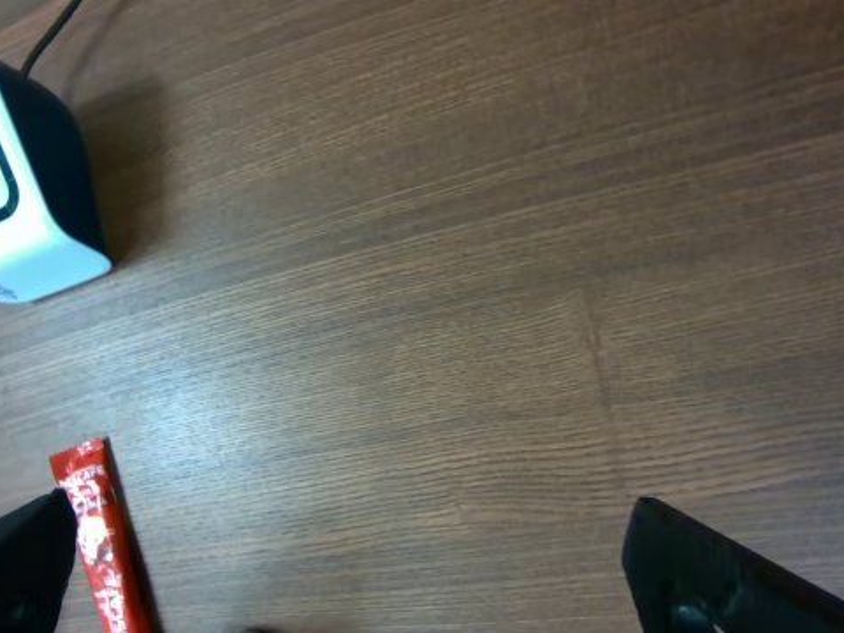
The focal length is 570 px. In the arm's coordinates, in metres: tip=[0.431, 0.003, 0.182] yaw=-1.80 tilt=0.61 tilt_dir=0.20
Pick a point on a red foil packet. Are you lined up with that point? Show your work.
Red foil packet: pixel (80, 465)
Where the gripper would land if it went straight down: (459, 431)
Gap right in the picture ≈ -0.223 m
Gap up in the picture ≈ -0.027 m
Picture right, in the arm's axes = (cos(yaw), sin(yaw)) = (cos(-1.80), sin(-1.80)) = (-0.227, -0.974)
Picture up, in the arm's axes = (-sin(yaw), cos(yaw)) = (0.974, -0.227)
Move = gap right × picture right + gap up × picture up = -0.223 × (-0.227, -0.974) + (-0.027) × (0.974, -0.227) = (0.024, 0.223) m
Target = tip + move = (0.431, 0.003) + (0.024, 0.223) = (0.455, 0.226) m
Length of the move = √(0.024² + 0.223²) = 0.224 m
Lined up (within 0.02 m)? 0.224 ≥ 0.02, so no
